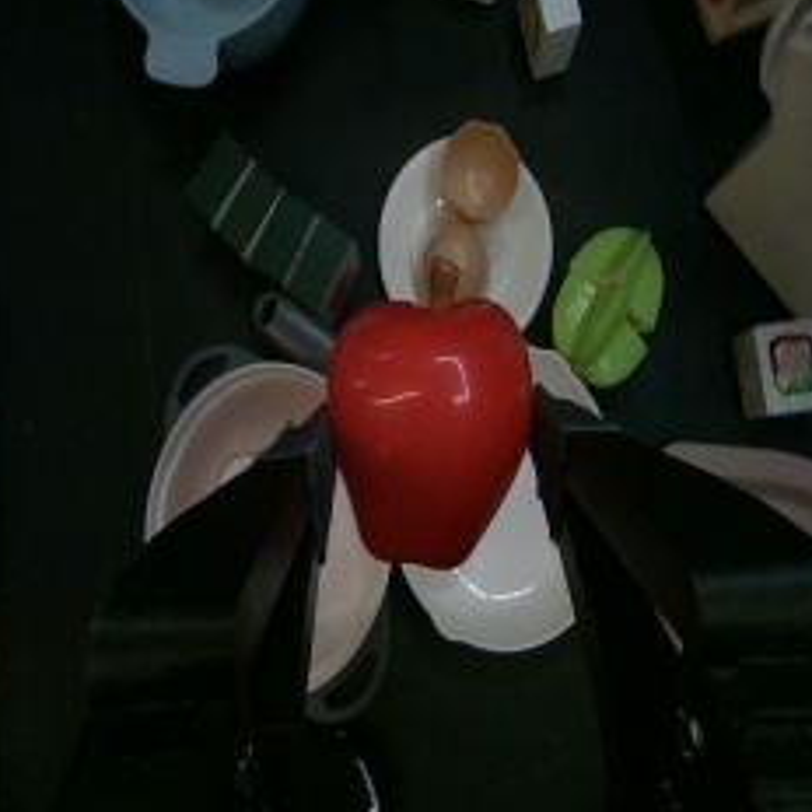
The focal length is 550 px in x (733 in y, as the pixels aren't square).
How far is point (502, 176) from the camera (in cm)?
30.1
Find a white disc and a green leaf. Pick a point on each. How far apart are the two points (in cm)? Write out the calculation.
White disc: at (484, 603), depth ~ 28.4 cm
Green leaf: at (610, 285), depth ~ 30.4 cm
Gap across the image ~ 14.5 cm
Depth gap = 30.4 - 28.4 = 2.0 cm
Distance = sqrt(gap across the image**2 + depth gap**2) = sqrt(14.5**2 + 2.0**2) = 14.6 cm
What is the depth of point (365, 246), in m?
0.32
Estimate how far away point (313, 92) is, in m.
0.34
